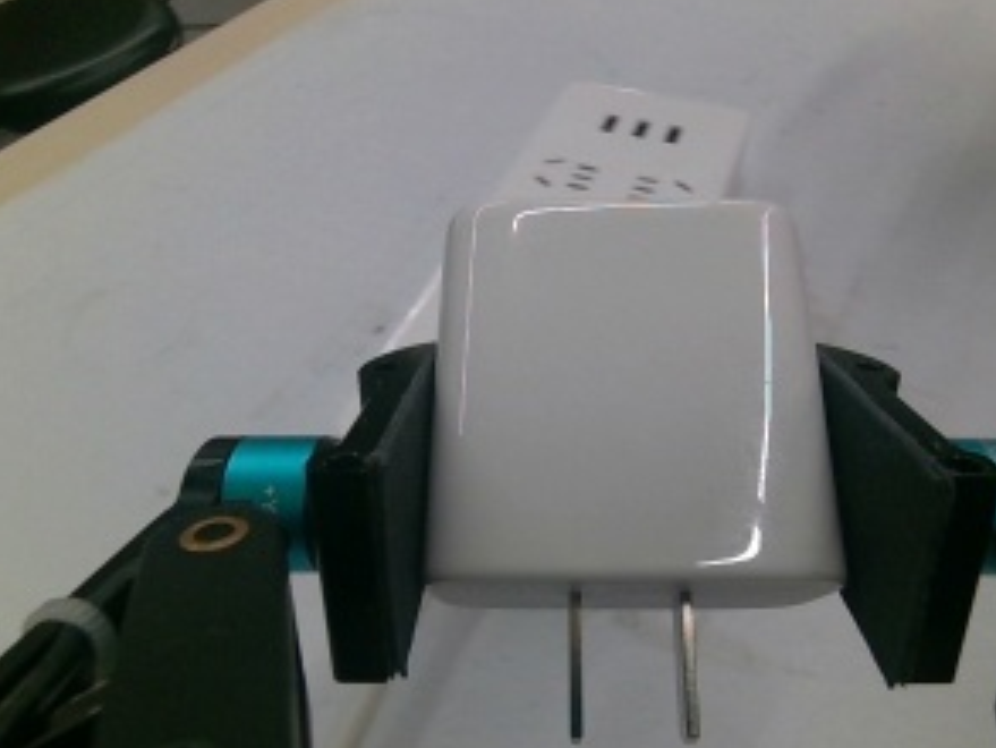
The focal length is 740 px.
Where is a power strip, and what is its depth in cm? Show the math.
Position in the image: (627, 147)
Edge pixels: (533, 140), (740, 146)
Apparent size = sqrt((740 - 533)**2 + (146 - 140)**2) = 207 px
True size ~ 8.7 cm
Distance from the camera = focal length * true size / apparent size = 740 * 8.7 / 207 = 31.1 cm
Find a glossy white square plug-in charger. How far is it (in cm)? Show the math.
Position in the image: (630, 487)
Edge pixels: (436, 404), (820, 404)
Apparent size = 820 - 436 = 384 px
True size ~ 4.6 cm
Distance from the camera = focal length * true size / apparent size = 740 * 4.6 / 384 = 8.9 cm
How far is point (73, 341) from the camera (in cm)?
28.8
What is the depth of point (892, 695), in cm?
19.7
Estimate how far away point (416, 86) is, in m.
0.402
